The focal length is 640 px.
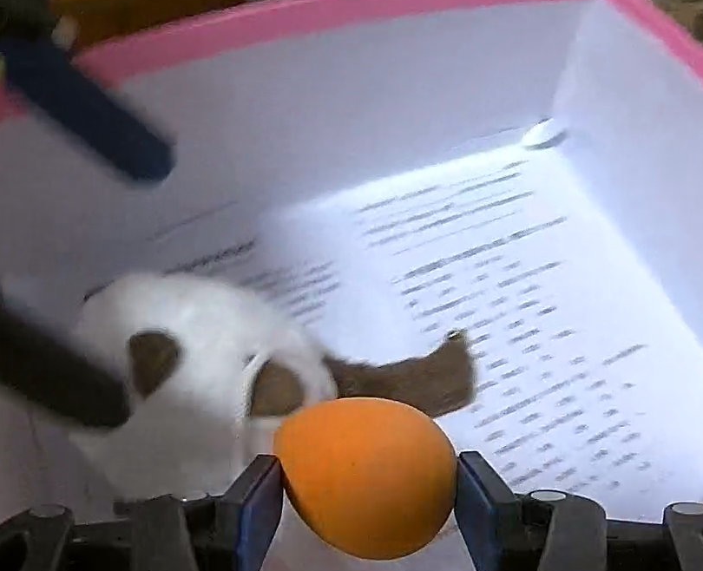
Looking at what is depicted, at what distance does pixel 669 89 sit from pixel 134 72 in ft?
0.685

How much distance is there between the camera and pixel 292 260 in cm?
27.9

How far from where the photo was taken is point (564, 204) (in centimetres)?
30.7

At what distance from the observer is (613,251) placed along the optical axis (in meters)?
0.292

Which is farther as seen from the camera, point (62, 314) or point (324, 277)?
point (324, 277)

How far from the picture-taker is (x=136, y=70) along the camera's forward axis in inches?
7.90

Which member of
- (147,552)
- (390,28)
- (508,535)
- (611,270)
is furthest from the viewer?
(611,270)

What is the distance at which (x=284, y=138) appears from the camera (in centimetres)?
25.9

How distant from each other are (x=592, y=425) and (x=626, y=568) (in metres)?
0.168

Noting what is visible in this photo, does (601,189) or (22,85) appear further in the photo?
(601,189)

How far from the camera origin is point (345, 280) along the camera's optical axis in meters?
0.274

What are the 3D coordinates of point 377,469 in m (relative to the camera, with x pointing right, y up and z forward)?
(0.005, -0.038, 0.130)

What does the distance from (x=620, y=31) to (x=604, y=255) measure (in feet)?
0.346

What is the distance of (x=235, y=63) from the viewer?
21.8 centimetres

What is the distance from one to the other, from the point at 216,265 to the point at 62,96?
0.128 metres

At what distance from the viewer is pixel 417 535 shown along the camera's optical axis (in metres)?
0.131

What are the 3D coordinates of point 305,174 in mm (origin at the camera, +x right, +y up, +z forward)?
(-20, 49, 282)

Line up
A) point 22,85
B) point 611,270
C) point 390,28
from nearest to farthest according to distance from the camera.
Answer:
point 22,85, point 390,28, point 611,270

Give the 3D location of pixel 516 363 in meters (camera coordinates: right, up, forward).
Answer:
(0.067, -0.031, 0.256)

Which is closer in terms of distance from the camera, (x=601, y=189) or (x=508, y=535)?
(x=508, y=535)

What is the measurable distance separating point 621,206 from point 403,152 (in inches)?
4.25

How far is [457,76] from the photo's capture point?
27.2 cm
